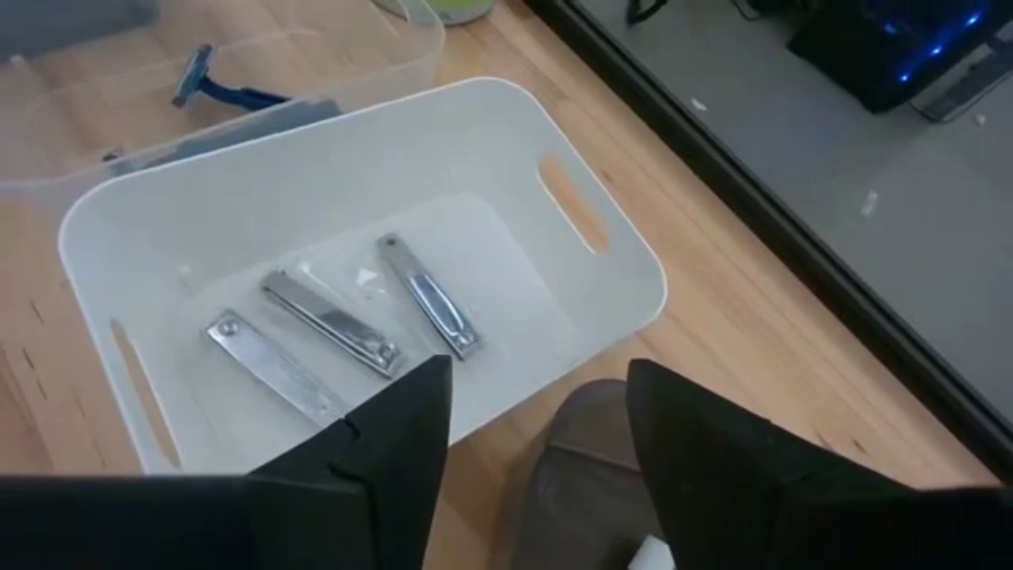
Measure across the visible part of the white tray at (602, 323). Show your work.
Actual size ≈ 19.6 cm
Edge pixels: (101, 362), (625, 215)
Size in pixels = √((625 − 101)² + (362 − 215)²) = 544 px
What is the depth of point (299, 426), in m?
0.227
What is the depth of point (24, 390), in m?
0.213
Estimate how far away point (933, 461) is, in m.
0.308
